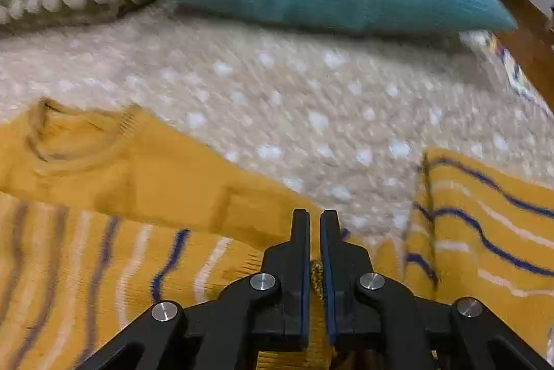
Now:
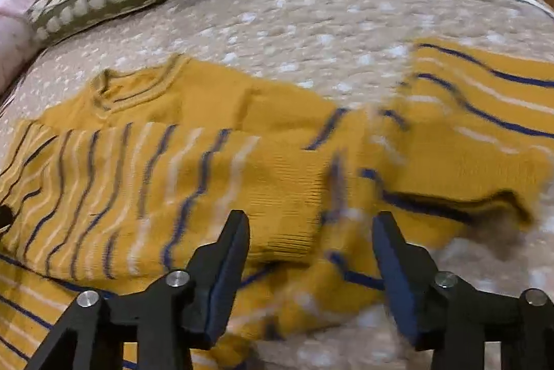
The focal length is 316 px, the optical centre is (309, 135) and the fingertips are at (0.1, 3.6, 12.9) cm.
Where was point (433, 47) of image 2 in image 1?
[455, 164]
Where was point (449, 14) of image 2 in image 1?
[457, 110]
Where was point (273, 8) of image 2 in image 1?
[256, 64]
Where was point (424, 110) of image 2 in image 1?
[454, 259]
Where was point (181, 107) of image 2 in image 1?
[133, 188]
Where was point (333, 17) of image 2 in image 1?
[329, 93]
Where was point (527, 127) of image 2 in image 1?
[537, 265]
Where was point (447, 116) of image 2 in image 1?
[474, 264]
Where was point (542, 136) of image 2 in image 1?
[550, 275]
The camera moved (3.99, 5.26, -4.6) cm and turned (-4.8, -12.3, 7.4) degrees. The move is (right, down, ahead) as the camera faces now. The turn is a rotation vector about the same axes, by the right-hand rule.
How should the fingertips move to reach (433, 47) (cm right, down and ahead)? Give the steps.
In image 1: (455, 164)
Lens distortion: noticeable, but triangulation still works here
Corrected for the turn = (455, 164) rotated by (4.8, 12.3, -7.4) degrees = (549, 113)
Parallax in x = 549 - 433 = 116 px
Pixels from centre = 549 - 309 = 240 px
Depth = (focal length × move right - pixels from centre × move ahead) / parallax = (316 × 3.99 - 240 × (-4.6)) / 116 = (1260.84 - (-1104)) / 116 = 2364.84 / 116 = 20.4 cm
Right of the camera ≈ 8.7 cm
Down from the camera ≈ -6.2 cm
From the fingertips = (right, down, depth) - fingertips = (8.7, -6.2, 20.4) - (0.1, 3.6, 12.9) = (8.6, -9.8, 7.5) cm
If I closed now, would that point be between the fingertips? no
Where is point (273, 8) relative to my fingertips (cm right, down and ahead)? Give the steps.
In image 1: (256, 64)
Lens distortion: small
Corrected for the turn = (256, 64) rotated by (4.8, 12.3, -7.4) degrees = (313, 40)
Parallax in x = 313 - 273 = 40 px
Pixels from centre = 313 - 309 = 4 px
Depth = (focal length × move right - pixels from centre × move ahead) / parallax = (316 × 3.99 - 4 × (-4.6)) / 40 = (1260.84 - (-18.4)) / 40 = 1279.24 / 40 = 32.0 cm
Right of the camera ≈ -3.9 cm
Down from the camera ≈ -13.6 cm
From the fingertips = (right, down, depth) - fingertips = (-3.9, -13.6, 32.0) - (0.1, 3.6, 12.9) = (-4.0, -17.2, 19.1) cm
If I closed now, would that point be between the fingertips? no
